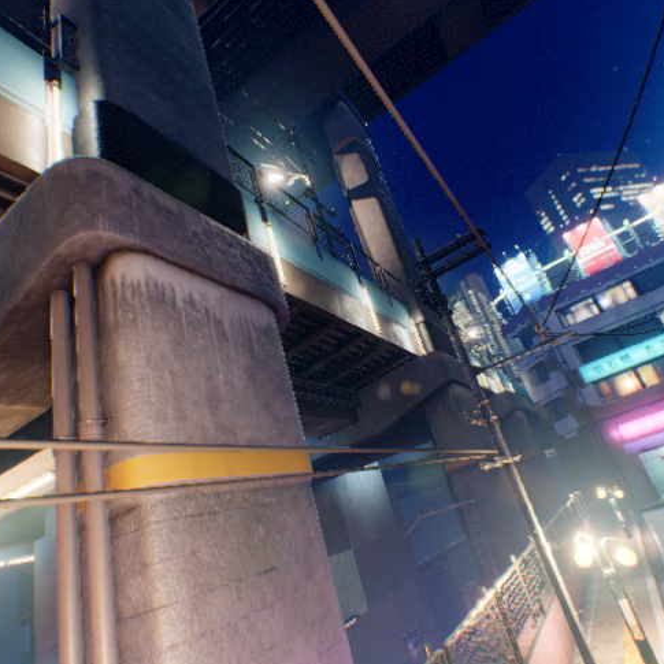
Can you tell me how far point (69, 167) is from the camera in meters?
6.17

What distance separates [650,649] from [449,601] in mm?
31218

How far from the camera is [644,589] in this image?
1144cm

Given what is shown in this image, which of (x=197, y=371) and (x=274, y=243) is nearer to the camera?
(x=197, y=371)

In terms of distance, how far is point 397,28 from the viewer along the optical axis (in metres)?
21.1

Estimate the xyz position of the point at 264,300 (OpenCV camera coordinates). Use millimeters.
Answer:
(-1210, -562, 8199)

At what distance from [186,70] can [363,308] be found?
805 centimetres

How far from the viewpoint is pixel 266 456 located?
6362mm

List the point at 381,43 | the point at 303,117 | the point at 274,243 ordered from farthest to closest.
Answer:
the point at 303,117 → the point at 381,43 → the point at 274,243

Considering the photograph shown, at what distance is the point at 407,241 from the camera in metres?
22.6

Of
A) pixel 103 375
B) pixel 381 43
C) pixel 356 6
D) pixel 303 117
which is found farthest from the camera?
pixel 303 117

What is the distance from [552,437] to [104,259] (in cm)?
3462

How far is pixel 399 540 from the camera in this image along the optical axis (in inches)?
1081

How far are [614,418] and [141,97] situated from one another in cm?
3244

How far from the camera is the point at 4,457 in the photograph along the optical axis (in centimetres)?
820

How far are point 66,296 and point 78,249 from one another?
0.74 metres

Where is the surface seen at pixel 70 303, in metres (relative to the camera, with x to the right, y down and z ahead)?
(-3.57, -0.38, 6.30)

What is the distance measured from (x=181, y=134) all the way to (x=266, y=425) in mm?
5806

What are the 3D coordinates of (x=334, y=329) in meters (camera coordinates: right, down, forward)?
(0.13, -0.06, 14.22)

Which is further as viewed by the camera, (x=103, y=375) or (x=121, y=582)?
(x=103, y=375)

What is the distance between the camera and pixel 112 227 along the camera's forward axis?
5.91 meters

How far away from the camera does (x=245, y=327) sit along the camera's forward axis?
7397 millimetres
